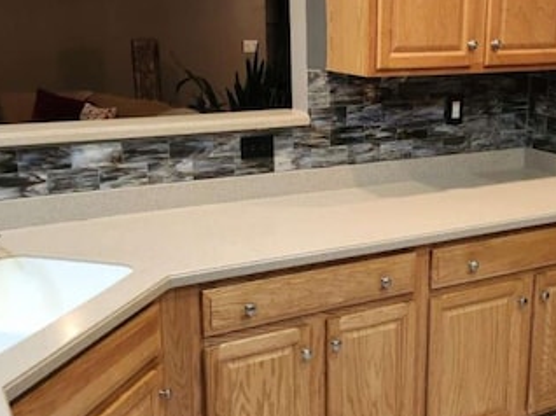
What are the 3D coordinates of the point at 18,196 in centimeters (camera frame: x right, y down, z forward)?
(-77, -4, 230)

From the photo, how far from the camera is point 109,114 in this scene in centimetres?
443

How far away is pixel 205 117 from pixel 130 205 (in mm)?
387

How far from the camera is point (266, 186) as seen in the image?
2.62 metres

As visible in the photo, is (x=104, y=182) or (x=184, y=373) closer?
(x=184, y=373)

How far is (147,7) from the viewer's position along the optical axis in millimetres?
5695

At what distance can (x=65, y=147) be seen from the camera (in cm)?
233

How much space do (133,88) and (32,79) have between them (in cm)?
73

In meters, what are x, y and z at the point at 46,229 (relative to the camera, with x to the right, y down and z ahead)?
(-0.69, 0.06, 2.30)

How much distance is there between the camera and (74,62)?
224 inches

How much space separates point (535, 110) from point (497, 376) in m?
1.18

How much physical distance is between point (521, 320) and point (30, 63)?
437 centimetres

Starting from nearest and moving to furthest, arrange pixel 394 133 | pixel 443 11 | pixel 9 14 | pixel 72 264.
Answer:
pixel 72 264 → pixel 443 11 → pixel 394 133 → pixel 9 14

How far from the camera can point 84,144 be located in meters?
2.35

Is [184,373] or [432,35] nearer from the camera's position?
[184,373]

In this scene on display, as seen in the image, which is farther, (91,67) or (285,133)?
(91,67)

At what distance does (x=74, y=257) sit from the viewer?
2026 millimetres

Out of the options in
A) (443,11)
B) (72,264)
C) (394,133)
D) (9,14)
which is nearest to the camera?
(72,264)

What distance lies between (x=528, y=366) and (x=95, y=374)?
5.18ft

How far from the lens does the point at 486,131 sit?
3.00m

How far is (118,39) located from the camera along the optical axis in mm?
5724

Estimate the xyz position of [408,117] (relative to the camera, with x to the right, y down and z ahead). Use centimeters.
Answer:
(51, -35, 280)

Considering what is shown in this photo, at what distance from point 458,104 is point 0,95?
3802 millimetres
